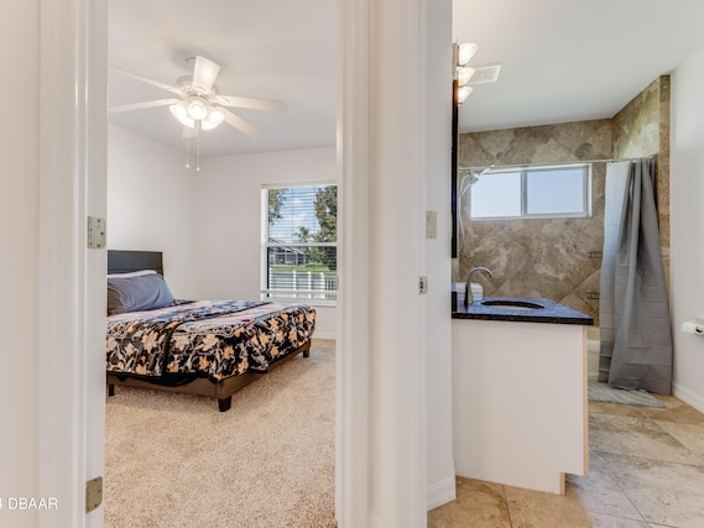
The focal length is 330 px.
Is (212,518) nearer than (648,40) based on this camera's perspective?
Yes

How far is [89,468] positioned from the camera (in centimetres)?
89

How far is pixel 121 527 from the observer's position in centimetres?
129

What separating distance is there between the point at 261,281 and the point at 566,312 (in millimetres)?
3945

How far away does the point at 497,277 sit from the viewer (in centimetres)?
378

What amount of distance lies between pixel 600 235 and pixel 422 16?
345cm

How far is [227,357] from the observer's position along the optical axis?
222cm

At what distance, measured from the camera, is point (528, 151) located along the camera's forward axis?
3713 mm

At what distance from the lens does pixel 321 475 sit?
1589 mm

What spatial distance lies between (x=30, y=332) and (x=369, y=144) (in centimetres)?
114

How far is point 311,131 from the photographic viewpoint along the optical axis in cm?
389

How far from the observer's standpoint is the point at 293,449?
5.97ft

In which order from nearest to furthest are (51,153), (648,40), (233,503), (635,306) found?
(51,153) → (233,503) → (648,40) → (635,306)

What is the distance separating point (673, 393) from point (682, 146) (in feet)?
6.25

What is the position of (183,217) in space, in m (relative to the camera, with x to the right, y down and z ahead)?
(-2.40, -0.67, 4.68)

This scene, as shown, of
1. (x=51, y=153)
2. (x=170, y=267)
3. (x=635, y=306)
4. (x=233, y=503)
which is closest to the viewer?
(x=51, y=153)

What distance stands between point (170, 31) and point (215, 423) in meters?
2.58

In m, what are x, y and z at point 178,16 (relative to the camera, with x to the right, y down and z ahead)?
(-1.07, -1.53, 2.02)

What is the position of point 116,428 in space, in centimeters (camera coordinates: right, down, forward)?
(-147, 103, 205)

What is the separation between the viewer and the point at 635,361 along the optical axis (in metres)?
2.64

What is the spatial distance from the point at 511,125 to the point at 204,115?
3.19 m

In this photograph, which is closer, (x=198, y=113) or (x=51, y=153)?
(x=51, y=153)

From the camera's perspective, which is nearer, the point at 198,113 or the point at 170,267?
the point at 198,113
